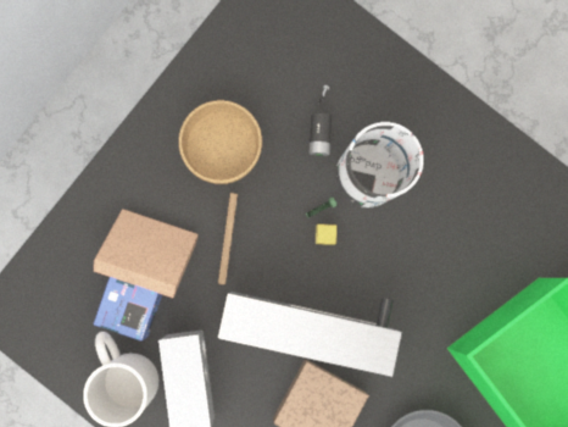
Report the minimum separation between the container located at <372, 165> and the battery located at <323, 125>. 0.015 m
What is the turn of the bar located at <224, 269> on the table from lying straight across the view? 83 degrees
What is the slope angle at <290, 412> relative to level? 0 degrees
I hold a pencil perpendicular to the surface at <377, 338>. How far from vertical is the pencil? 0 degrees
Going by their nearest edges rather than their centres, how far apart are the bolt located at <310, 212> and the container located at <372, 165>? 0.013 m
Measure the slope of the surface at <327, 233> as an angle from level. 0 degrees
